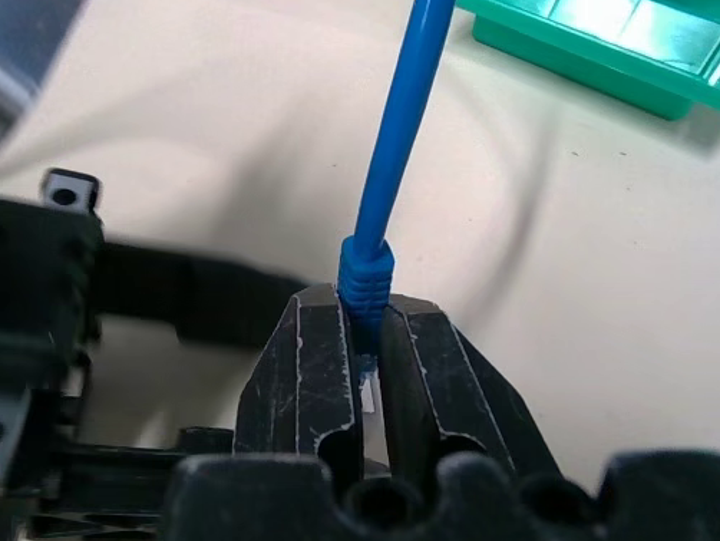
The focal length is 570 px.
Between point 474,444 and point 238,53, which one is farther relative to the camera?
point 238,53

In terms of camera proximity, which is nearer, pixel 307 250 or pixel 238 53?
pixel 307 250

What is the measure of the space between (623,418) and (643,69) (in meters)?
0.14

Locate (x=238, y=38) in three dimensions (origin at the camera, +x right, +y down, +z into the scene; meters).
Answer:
(-0.053, -0.100, 0.246)

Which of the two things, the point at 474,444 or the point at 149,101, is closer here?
the point at 474,444

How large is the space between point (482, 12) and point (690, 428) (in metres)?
0.18

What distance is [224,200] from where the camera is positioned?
0.19 metres

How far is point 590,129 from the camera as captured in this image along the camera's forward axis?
0.24 meters

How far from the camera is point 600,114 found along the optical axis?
0.25 metres

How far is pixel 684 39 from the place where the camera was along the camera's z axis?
8.70 inches

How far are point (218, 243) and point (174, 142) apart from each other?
0.165 ft

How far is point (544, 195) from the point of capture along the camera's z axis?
0.21m

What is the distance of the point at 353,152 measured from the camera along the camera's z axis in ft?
0.70

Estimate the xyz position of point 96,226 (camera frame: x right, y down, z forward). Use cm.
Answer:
(-5.0, -0.8, 10.3)

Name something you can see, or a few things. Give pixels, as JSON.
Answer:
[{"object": "blue cable", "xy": [403, 125]}]

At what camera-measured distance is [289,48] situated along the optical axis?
24.8 centimetres

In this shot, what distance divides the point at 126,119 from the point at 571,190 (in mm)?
164

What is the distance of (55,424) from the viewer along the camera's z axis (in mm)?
91
